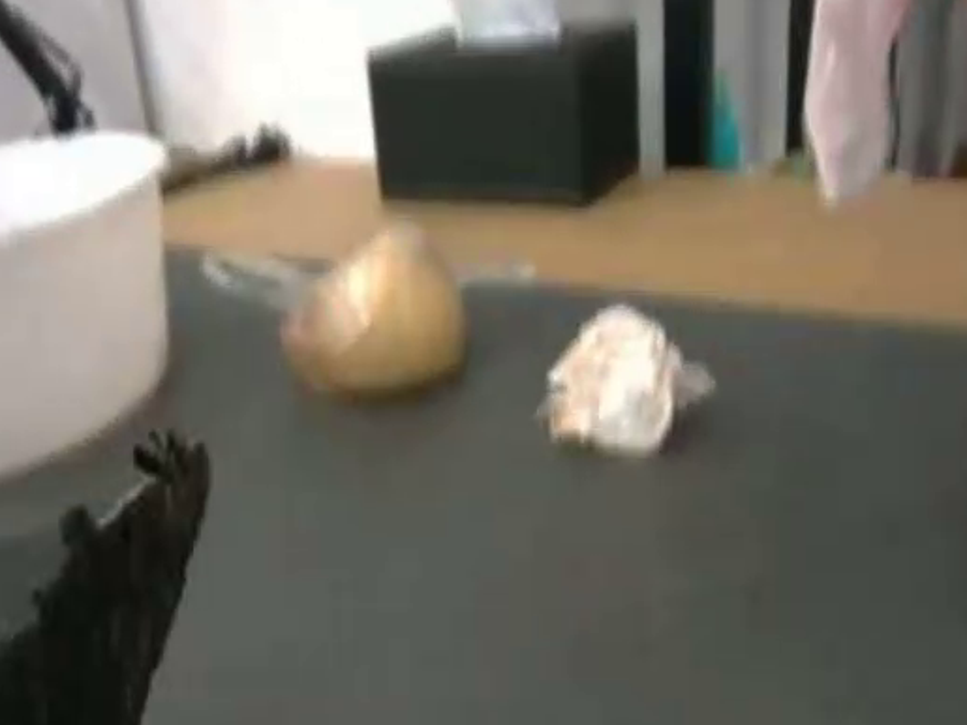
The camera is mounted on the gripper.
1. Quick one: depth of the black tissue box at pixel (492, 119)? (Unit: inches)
About 29.1 inches.
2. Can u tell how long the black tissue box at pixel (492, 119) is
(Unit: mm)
About 227 millimeters.
